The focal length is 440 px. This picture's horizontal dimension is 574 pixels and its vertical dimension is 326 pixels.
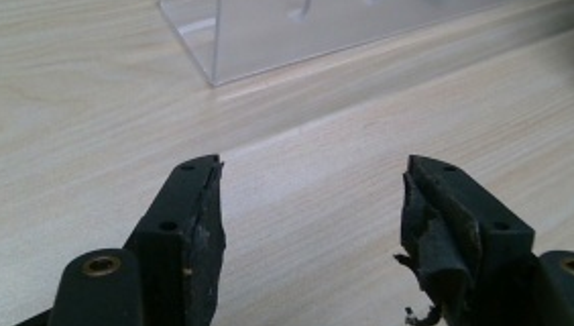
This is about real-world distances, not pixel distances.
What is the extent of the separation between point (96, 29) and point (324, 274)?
17.2 centimetres

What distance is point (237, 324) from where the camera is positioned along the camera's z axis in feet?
0.509

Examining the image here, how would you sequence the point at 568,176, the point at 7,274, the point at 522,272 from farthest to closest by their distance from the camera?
1. the point at 568,176
2. the point at 7,274
3. the point at 522,272

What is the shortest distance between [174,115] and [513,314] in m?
0.167

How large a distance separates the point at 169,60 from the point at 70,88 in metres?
0.050

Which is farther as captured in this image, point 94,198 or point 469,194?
point 94,198

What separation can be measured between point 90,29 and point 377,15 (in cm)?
15.4

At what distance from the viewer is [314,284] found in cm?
16.9

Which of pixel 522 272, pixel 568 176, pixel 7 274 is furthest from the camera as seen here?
pixel 568 176

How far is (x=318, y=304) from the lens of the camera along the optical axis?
164 millimetres

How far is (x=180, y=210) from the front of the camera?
8.0cm

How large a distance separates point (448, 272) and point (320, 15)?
0.172 m

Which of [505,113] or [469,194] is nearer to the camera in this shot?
[469,194]

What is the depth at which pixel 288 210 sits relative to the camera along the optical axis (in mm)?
186

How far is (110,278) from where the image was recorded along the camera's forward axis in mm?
66

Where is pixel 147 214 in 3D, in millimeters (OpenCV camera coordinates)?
(-25, 9, 79)

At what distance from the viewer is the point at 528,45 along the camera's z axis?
0.941 ft

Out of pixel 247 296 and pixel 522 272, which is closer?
pixel 522 272

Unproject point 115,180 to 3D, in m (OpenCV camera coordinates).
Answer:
(-0.071, 0.007, 0.181)

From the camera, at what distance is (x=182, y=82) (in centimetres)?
21.9

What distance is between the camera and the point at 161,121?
0.203 meters

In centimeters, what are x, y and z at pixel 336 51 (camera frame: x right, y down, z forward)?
(2.8, -6.2, 25.0)

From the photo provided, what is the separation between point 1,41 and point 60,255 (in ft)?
0.406
